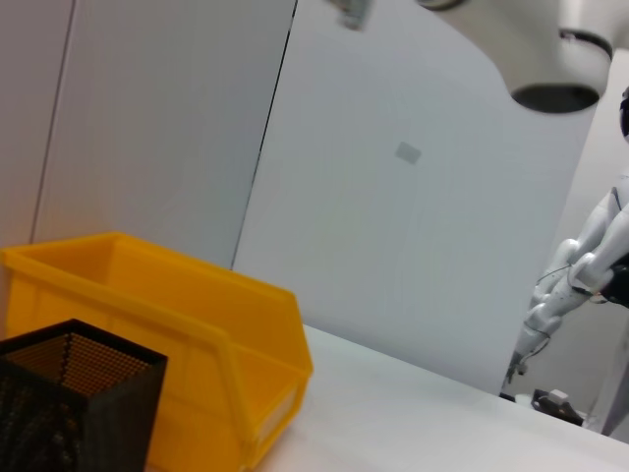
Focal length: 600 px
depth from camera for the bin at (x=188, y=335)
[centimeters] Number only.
40.0
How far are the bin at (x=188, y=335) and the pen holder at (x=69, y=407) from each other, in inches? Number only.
4.4
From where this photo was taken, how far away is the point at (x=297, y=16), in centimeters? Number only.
80.5
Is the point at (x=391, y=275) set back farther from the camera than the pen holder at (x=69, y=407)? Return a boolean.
True
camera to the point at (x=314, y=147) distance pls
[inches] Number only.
32.4
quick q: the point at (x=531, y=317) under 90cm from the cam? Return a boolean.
False
